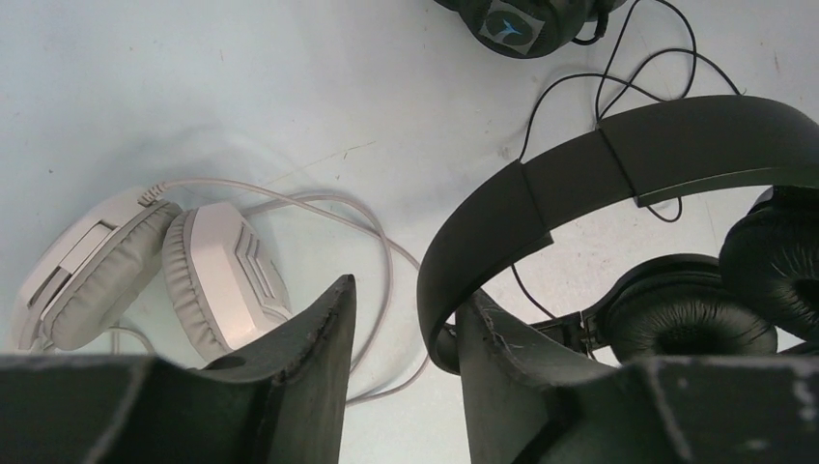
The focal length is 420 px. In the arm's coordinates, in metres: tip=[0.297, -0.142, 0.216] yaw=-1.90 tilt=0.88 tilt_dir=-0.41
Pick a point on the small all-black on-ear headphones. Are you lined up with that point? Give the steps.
Small all-black on-ear headphones: pixel (524, 28)
Where the gripper would land if it went straight down: (405, 282)
Error right in the image ≈ 0.100 m
Error up in the image ≈ 0.164 m
Image right, in the arm's axes = (cos(yaw), sin(yaw)) = (cos(-1.90), sin(-1.90)) = (-0.323, -0.946)
Image up, in the arm's axes = (-sin(yaw), cos(yaw)) = (0.946, -0.323)
Move = error right · image right + error up · image up = 0.100 · (-0.323, -0.946) + 0.164 · (0.946, -0.323) = (0.123, -0.148) m
New position = tip + move = (0.297, -0.142) + (0.123, -0.148) = (0.420, -0.290) m
Length of the move = √(0.123² + (-0.148)²) = 0.192 m
Lined up (within 0.02 m)? 0.192 ≥ 0.02, so no
